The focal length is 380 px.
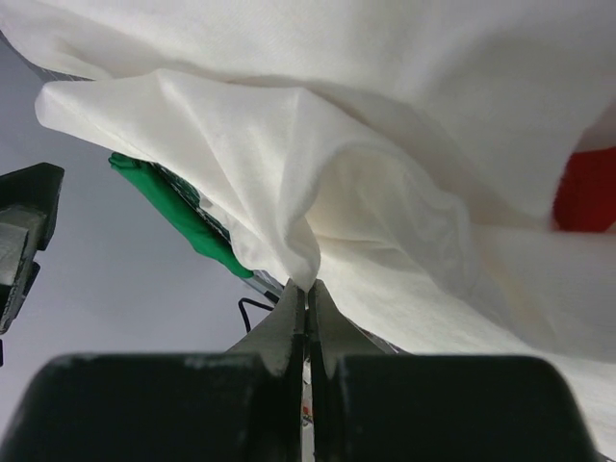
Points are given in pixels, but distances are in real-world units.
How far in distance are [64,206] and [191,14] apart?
2.088 ft

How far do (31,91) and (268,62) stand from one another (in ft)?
2.130

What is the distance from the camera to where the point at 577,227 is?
2.71 inches

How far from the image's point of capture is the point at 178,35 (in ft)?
0.407

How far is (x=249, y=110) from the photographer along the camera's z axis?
118 millimetres

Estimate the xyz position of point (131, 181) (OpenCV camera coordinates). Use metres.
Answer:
(-0.263, -0.078, 0.547)

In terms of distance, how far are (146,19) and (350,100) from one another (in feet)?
0.290

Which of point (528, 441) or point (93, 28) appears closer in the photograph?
point (528, 441)

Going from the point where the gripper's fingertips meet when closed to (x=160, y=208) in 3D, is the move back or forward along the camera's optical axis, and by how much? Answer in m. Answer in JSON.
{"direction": "forward", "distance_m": 0.399}

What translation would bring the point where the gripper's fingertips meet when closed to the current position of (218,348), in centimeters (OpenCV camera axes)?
(-20.7, 23.6, 69.6)

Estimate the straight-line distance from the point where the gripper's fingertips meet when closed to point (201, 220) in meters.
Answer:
0.376

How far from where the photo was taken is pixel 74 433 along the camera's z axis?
0.098 ft

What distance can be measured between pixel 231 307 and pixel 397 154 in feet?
2.623

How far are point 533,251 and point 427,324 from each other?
78mm

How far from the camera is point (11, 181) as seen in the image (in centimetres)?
23.9

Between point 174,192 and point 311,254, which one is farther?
point 174,192

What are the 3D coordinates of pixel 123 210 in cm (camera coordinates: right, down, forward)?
(-33.9, -4.5, 67.5)

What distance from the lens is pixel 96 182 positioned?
643mm

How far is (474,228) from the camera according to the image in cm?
8.4

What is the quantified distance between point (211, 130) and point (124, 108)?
0.187ft

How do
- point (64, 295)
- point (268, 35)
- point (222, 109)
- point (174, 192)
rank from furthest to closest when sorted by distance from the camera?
point (64, 295), point (174, 192), point (222, 109), point (268, 35)

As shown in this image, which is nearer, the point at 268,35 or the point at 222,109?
the point at 268,35

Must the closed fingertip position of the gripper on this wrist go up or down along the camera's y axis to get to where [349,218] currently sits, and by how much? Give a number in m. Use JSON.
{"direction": "up", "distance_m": 0.025}

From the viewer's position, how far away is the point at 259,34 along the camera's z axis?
0.318 ft

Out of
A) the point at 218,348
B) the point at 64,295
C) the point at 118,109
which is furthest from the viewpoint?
the point at 218,348

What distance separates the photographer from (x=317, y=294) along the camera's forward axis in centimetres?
12.0

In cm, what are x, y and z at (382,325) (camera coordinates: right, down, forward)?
(3.2, 4.1, 17.0)
